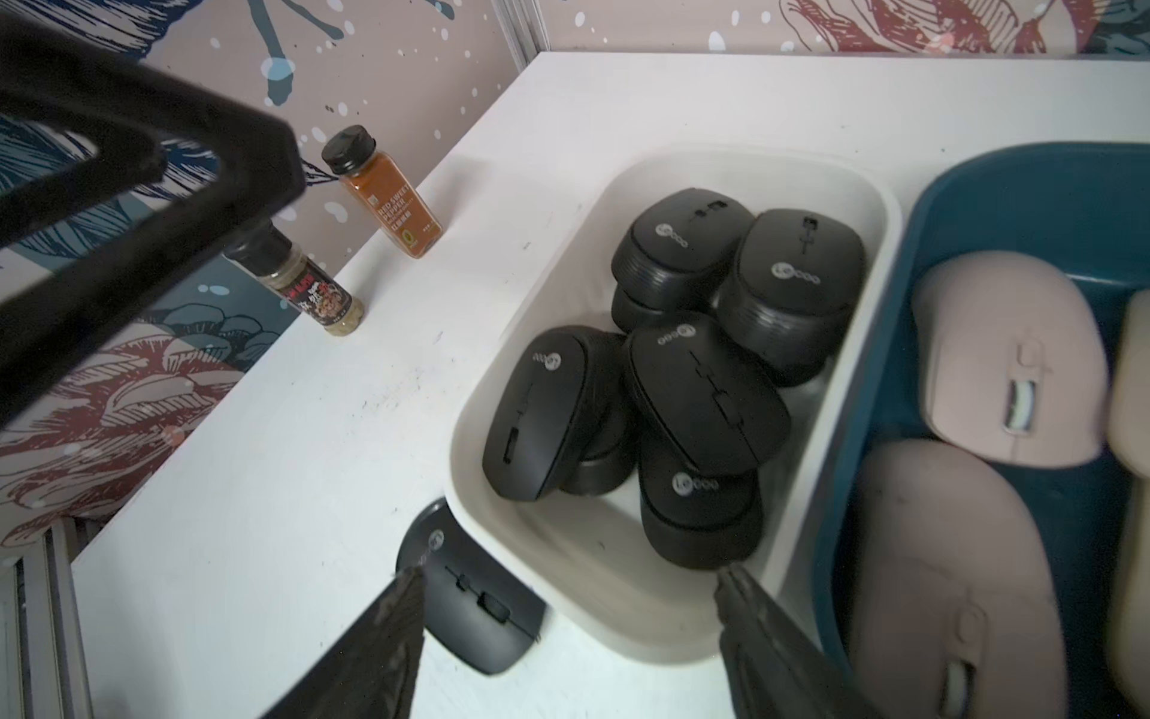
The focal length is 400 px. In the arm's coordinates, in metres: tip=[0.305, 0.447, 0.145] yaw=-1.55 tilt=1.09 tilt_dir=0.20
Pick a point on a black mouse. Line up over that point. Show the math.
Black mouse: pixel (788, 293)
Going straight down, the gripper lands at: (660, 618)
Error right in the picture ≈ 0.082 m
Error up in the picture ≈ 0.113 m
Picture right, in the arm's axes = (cos(yaw), sin(yaw)) = (cos(-1.55), sin(-1.55)) = (0.021, -1.000)
Picture up, in the arm's axes = (-sin(yaw), cos(yaw)) = (1.000, 0.021)
Move = error right · picture right + error up · picture up = 0.082 · (0.021, -1.000) + 0.113 · (1.000, 0.021) = (0.115, -0.080) m
Target = tip + move = (0.305, 0.447) + (0.115, -0.080) = (0.420, 0.367) m
Distance to move = √(0.115² + (-0.080)²) = 0.140 m
Lined up to begin with (within 0.02 m)? 0.140 ≥ 0.02, so no
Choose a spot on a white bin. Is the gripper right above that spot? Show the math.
White bin: pixel (572, 545)
Going straight down, the gripper lands at: (660, 618)
Error right in the picture ≈ -0.044 m
Error up in the picture ≈ 0.032 m
Picture right, in the arm's axes = (cos(yaw), sin(yaw)) = (cos(-1.55), sin(-1.55)) = (0.021, -1.000)
Picture up, in the arm's axes = (-sin(yaw), cos(yaw)) = (1.000, 0.021)
Move = error right · picture right + error up · picture up = -0.044 · (0.021, -1.000) + 0.032 · (1.000, 0.021) = (0.031, 0.045) m
Target = tip + move = (0.305, 0.447) + (0.031, 0.045) = (0.336, 0.492) m
Distance to move = √(0.031² + 0.045²) = 0.055 m
Lined up (within 0.02 m)? 0.055 ≥ 0.02, so no
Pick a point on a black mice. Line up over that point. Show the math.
Black mice: pixel (481, 610)
Going straight down, the gripper lands at: (660, 618)
Error right in the picture ≈ -0.086 m
Error up in the picture ≈ 0.003 m
Picture right, in the arm's axes = (cos(yaw), sin(yaw)) = (cos(-1.55), sin(-1.55)) = (0.021, -1.000)
Picture up, in the arm's axes = (-sin(yaw), cos(yaw)) = (1.000, 0.021)
Move = error right · picture right + error up · picture up = -0.086 · (0.021, -1.000) + 0.003 · (1.000, 0.021) = (0.001, 0.086) m
Target = tip + move = (0.305, 0.447) + (0.001, 0.086) = (0.306, 0.533) m
Distance to move = √(0.001² + 0.086²) = 0.086 m
Lined up to begin with (within 0.02 m)? 0.086 ≥ 0.02, so no
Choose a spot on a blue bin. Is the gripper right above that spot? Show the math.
Blue bin: pixel (984, 198)
Going straight down, the gripper lands at: (660, 618)
Error right in the picture ≈ 0.181 m
Error up in the picture ≈ 0.154 m
Picture right, in the arm's axes = (cos(yaw), sin(yaw)) = (cos(-1.55), sin(-1.55)) = (0.021, -1.000)
Picture up, in the arm's axes = (-sin(yaw), cos(yaw)) = (1.000, 0.021)
Move = error right · picture right + error up · picture up = 0.181 · (0.021, -1.000) + 0.154 · (1.000, 0.021) = (0.158, -0.178) m
Target = tip + move = (0.305, 0.447) + (0.158, -0.178) = (0.463, 0.269) m
Distance to move = √(0.158² + (-0.178)²) = 0.238 m
Lined up (within 0.02 m)? 0.238 ≥ 0.02, so no
